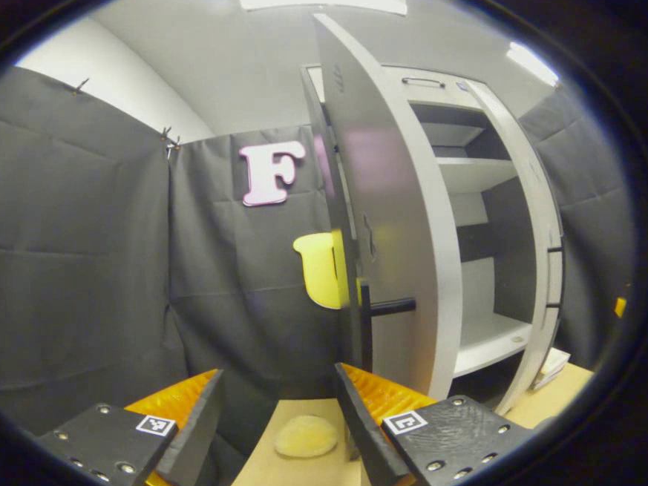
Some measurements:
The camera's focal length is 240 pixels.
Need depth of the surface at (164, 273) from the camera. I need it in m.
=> 0.756 metres.
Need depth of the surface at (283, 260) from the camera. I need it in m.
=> 0.860 metres.
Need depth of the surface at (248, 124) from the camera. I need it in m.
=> 2.888 metres.
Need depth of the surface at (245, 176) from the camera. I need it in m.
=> 0.961 metres.
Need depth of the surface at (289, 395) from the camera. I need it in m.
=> 0.768 metres.
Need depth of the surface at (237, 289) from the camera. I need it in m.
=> 0.807 metres.
